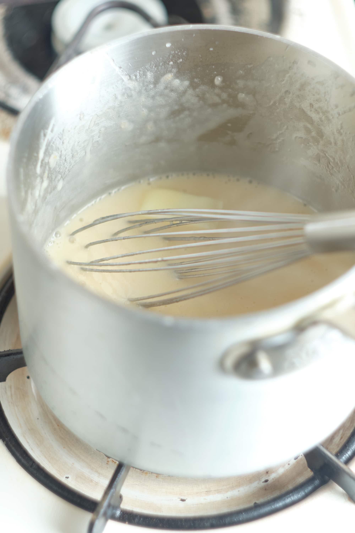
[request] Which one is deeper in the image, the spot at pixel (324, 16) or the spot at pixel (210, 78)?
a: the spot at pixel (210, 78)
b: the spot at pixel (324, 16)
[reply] b
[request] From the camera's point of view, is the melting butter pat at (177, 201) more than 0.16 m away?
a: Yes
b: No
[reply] a
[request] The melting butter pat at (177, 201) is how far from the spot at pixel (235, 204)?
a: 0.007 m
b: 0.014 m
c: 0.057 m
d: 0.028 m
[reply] d
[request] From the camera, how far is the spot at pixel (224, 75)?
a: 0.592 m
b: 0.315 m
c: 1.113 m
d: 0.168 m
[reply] b
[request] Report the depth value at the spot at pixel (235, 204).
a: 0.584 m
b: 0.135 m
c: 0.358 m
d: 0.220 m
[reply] c
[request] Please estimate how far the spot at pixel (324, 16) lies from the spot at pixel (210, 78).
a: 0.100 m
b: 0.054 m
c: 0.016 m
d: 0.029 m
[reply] a
